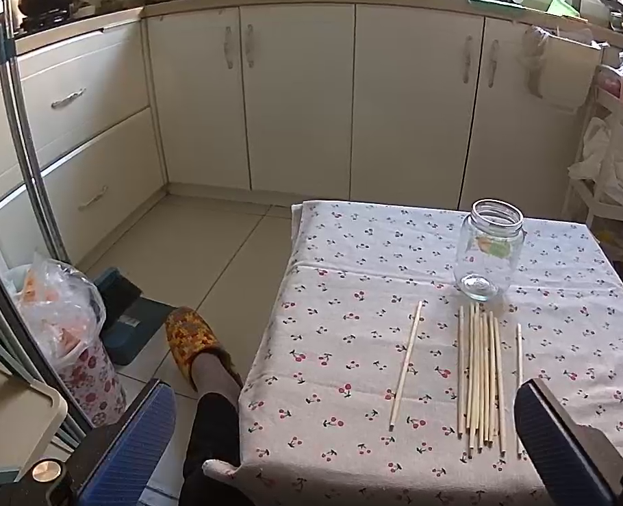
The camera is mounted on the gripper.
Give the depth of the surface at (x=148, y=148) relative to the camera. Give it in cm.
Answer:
~147.8 centimeters
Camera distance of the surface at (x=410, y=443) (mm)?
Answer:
~362 millimeters
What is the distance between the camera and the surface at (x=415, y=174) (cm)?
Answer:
~133.9 centimeters
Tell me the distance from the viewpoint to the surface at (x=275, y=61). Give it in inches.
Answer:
~49.1 inches
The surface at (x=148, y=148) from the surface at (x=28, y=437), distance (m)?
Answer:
~1.365 meters
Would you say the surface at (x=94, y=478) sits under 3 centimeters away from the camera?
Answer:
No
